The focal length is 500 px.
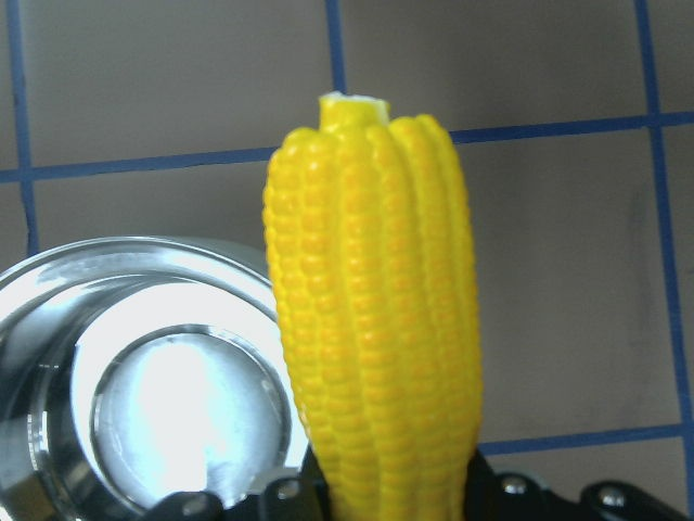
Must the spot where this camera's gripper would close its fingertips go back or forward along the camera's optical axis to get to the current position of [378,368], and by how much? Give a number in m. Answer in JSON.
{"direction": "back", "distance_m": 0.047}

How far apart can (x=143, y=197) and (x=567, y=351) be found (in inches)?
13.56

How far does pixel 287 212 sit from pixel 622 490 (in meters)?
0.094

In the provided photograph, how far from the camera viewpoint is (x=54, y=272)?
0.848ft

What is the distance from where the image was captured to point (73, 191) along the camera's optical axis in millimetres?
383

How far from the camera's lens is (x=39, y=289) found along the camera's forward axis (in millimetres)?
259

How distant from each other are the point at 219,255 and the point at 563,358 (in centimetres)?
27.6

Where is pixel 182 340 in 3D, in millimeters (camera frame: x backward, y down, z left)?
(-350, 54, 115)

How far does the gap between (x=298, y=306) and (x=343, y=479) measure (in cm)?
4.2

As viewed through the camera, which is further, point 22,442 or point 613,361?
point 613,361

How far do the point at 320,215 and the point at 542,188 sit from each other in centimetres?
31.7

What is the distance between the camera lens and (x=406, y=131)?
0.388 ft

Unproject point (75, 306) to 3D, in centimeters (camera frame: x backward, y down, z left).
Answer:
(-30.2, 2.7, 16.4)

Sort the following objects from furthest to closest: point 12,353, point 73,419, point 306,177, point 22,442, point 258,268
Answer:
point 73,419 > point 22,442 > point 12,353 > point 258,268 > point 306,177

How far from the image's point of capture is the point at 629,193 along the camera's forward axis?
387 mm

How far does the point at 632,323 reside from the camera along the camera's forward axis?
0.386 m

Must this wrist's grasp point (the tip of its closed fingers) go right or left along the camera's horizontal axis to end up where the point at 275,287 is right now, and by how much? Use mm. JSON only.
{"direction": "left", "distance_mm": 30}

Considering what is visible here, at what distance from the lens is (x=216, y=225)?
1.258 ft

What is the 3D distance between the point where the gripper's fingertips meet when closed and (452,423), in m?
0.048

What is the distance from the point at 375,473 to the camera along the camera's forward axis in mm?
117

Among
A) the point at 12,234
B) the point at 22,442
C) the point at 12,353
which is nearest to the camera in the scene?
the point at 12,353

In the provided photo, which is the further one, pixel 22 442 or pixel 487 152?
pixel 487 152

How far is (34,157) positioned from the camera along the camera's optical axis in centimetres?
38.2

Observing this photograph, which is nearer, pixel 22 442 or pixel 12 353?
pixel 12 353

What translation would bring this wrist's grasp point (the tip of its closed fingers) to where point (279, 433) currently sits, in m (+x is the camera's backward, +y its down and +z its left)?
(-0.190, 0.061, 0.060)

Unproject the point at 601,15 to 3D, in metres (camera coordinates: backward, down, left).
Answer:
(-0.388, -0.191, -0.196)

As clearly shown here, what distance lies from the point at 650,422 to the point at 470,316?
35.1 centimetres
